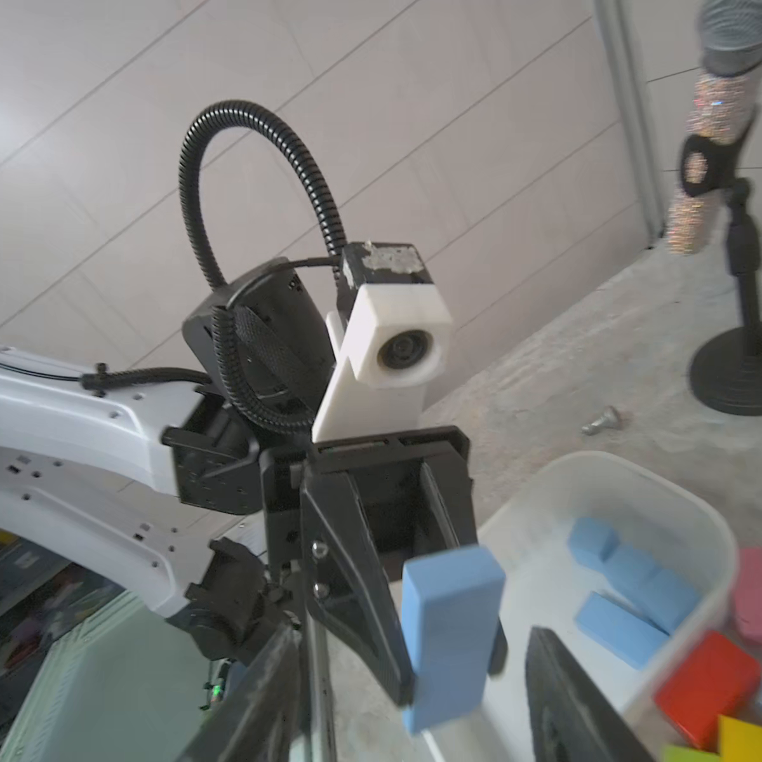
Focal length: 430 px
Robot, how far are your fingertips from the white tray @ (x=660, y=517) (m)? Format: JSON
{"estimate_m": 0.331}

